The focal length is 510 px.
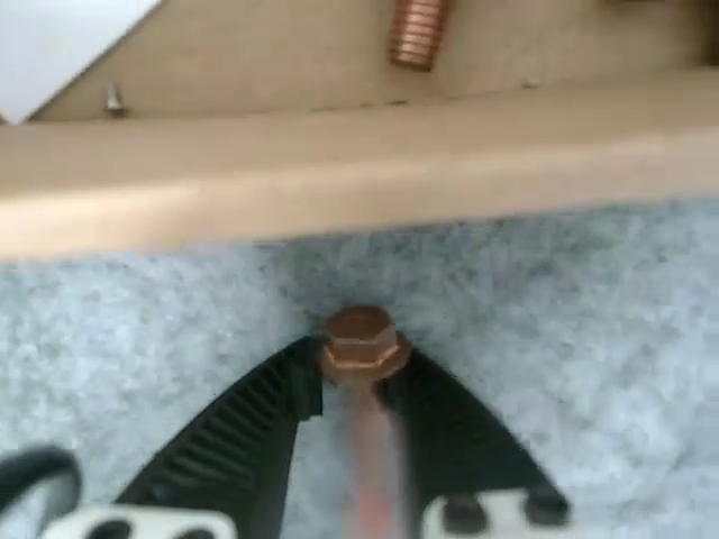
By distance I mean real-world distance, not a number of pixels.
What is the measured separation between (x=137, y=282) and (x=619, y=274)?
111mm

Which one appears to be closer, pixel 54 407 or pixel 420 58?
pixel 420 58

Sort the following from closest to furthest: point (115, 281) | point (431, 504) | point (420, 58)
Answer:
point (431, 504), point (420, 58), point (115, 281)

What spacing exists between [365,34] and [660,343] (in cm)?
10.2

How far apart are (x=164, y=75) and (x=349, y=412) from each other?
0.285 ft

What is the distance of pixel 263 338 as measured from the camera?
4.72 inches

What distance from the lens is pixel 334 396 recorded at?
127mm

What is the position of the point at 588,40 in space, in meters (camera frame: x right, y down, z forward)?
(0.045, -0.045, 0.100)

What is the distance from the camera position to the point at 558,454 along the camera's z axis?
0.453 feet

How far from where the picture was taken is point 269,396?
0.105 meters

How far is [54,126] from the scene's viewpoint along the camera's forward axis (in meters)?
0.096

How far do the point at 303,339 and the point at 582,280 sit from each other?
6.7cm

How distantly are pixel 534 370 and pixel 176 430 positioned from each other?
0.297 ft

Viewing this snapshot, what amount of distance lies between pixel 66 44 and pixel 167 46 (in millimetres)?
19

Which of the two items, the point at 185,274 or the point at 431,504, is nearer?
the point at 431,504

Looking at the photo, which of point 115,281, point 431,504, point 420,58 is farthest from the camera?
point 115,281

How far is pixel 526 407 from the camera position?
13.2 centimetres

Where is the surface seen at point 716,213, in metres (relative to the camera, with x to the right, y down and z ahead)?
(0.082, -0.013, 0.117)

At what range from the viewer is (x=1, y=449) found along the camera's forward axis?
0.125 metres

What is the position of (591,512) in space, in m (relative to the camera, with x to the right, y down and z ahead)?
(0.067, 0.070, 0.146)

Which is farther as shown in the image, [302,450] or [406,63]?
[302,450]

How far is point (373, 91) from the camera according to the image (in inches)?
3.99

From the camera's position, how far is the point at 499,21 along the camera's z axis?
98 mm
